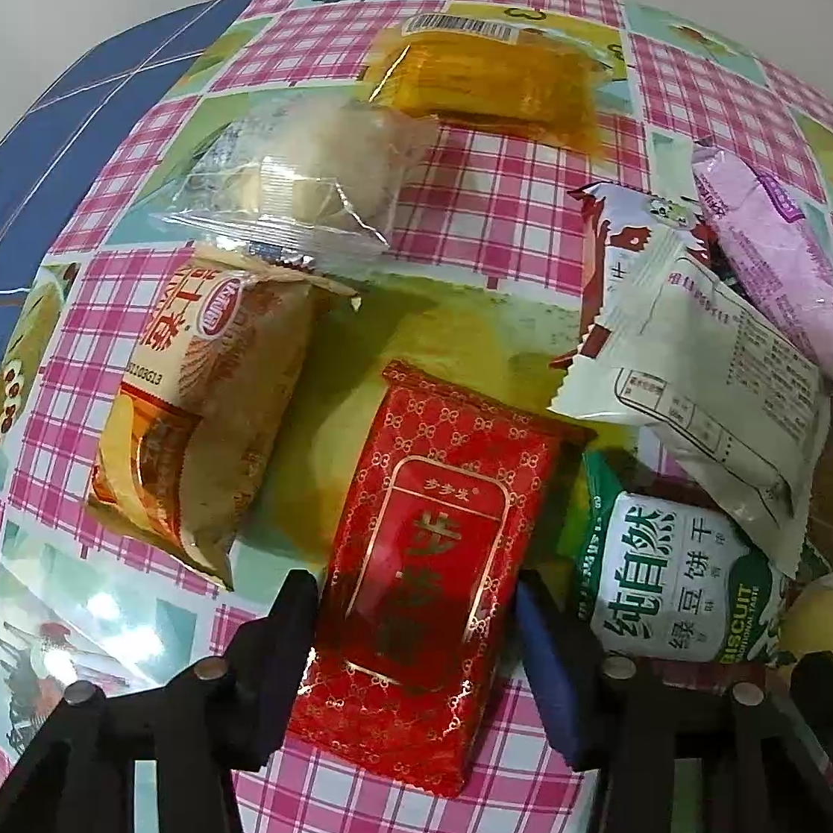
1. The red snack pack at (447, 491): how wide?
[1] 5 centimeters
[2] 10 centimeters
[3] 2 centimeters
1
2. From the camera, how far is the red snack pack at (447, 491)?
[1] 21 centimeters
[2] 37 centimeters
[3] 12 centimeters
3
